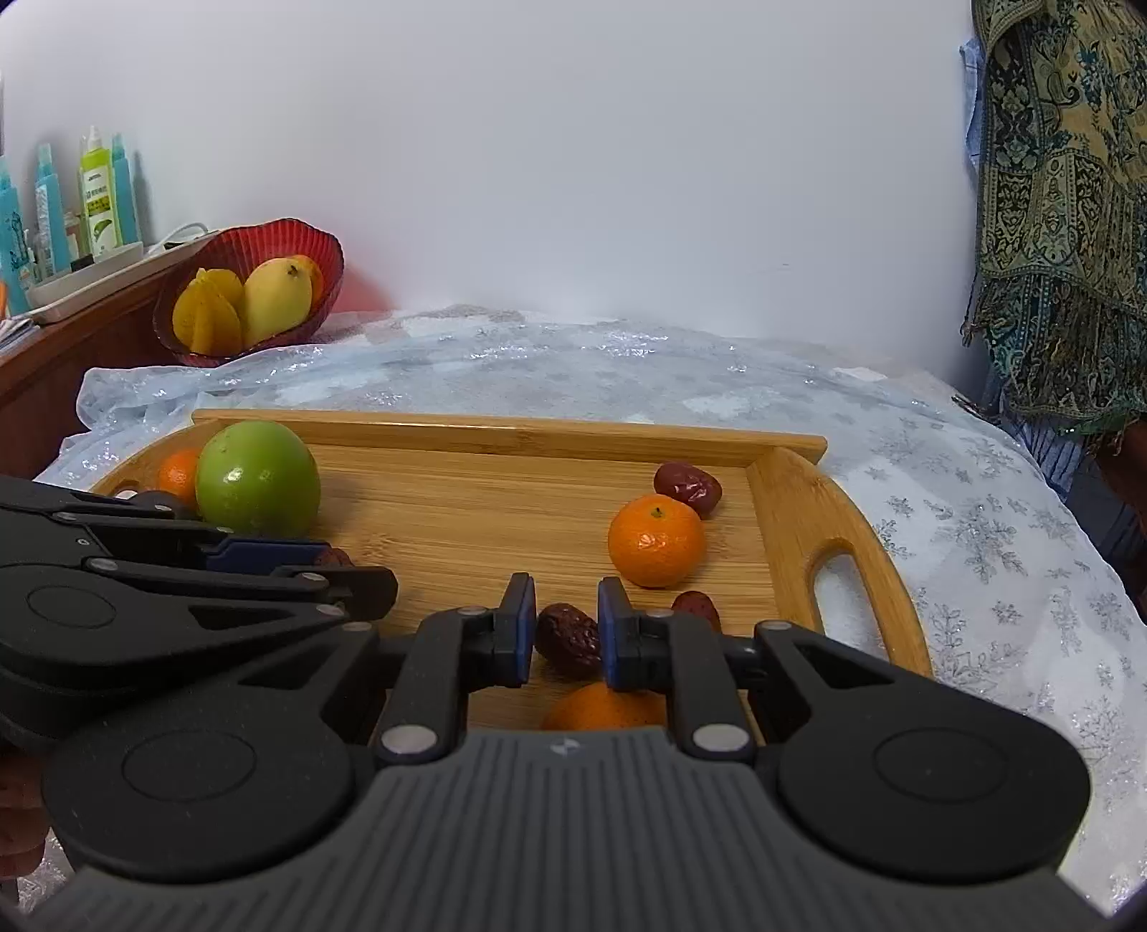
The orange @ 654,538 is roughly 0.037m across.
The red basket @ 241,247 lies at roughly 0.522m from the camera.
